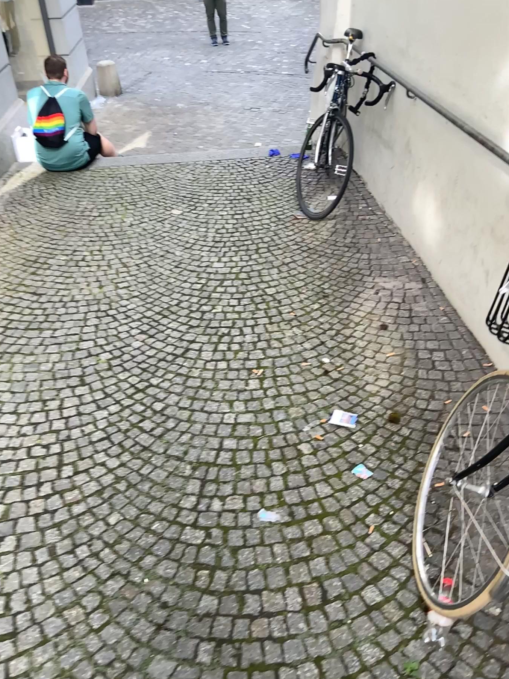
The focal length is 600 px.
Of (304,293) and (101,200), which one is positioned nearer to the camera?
(304,293)

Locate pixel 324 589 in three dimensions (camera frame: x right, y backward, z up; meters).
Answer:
(0.20, -1.75, -0.73)

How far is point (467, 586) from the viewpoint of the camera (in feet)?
5.68

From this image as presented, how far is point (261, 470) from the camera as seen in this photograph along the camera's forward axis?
85.1 inches

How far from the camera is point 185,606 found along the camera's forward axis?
1.73 meters

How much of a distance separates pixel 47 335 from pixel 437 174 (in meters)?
2.09

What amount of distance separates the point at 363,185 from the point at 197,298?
1.79 meters

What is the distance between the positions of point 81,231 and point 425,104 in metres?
2.29

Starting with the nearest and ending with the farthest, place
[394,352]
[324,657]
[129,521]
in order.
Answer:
[324,657] → [129,521] → [394,352]

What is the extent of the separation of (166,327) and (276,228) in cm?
130

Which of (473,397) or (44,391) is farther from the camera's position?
(44,391)

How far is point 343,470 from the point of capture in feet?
7.00

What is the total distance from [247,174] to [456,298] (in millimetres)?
2459

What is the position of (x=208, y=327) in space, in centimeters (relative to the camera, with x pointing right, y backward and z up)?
(-23, -298, 6)

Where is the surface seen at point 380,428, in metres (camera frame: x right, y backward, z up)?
(0.48, -2.31, -0.34)

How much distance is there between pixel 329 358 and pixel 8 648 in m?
1.66

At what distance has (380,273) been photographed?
3338 millimetres

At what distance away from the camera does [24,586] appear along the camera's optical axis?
180cm

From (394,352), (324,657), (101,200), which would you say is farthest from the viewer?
(101,200)

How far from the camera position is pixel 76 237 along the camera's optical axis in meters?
3.94

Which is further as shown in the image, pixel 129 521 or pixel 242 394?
pixel 242 394

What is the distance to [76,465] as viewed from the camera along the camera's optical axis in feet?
7.23

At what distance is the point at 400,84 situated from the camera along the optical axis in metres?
3.49
